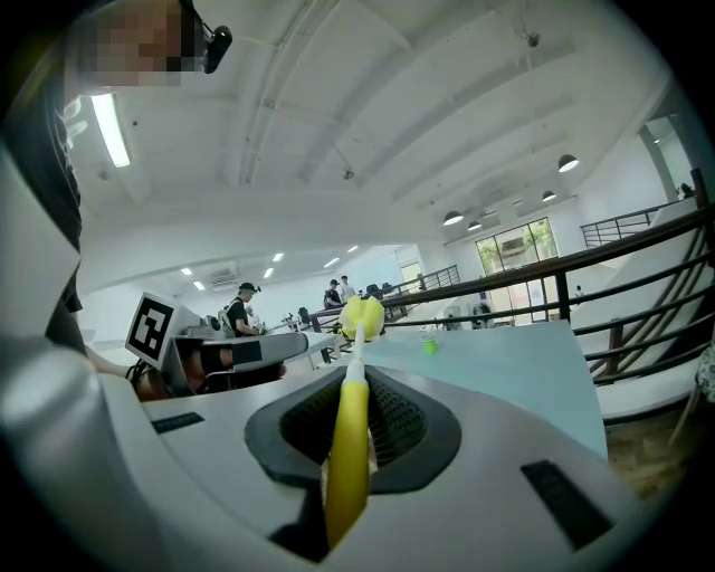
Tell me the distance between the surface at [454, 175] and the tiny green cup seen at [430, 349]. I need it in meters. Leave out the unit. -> 4.69
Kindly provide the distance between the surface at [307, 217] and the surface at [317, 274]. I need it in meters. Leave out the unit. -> 3.19
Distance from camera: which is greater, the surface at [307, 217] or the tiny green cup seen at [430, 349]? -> surface at [307, 217]
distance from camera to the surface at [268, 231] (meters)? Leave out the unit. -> 2.55
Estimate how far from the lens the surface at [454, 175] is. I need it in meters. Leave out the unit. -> 3.52
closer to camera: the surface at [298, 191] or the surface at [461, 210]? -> surface at [298, 191]
